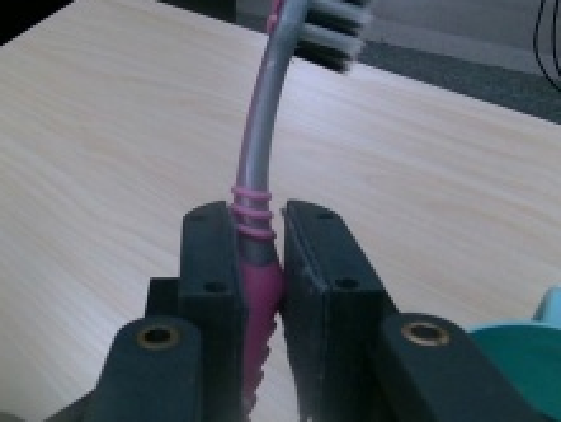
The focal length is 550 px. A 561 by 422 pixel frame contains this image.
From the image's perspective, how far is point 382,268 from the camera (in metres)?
0.33

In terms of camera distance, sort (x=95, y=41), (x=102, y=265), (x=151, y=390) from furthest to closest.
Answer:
1. (x=95, y=41)
2. (x=102, y=265)
3. (x=151, y=390)

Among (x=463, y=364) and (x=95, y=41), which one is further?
(x=95, y=41)

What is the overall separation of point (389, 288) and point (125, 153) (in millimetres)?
216

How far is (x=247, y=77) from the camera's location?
0.46 m

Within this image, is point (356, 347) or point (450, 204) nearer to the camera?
point (356, 347)

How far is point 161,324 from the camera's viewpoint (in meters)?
0.07

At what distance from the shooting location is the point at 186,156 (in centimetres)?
40.2

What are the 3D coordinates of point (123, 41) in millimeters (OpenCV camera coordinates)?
(-151, -162, 515)

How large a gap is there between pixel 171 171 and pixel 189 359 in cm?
33.8

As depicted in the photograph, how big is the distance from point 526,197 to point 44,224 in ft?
1.03

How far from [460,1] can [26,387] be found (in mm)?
1697

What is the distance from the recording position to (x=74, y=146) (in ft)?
1.37

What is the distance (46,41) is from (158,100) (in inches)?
6.72

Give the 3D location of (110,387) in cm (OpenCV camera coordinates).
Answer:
(-1.9, 1.9, 5.8)

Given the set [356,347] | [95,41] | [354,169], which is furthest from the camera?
[95,41]

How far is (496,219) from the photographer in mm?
350

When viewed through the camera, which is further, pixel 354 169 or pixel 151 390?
pixel 354 169

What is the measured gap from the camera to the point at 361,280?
0.08 m

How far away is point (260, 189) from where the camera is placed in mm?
102

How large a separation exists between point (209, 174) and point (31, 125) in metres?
0.17

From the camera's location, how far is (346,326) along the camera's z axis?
0.08m

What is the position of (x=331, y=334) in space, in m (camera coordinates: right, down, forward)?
(0.007, 0.017, 0.079)
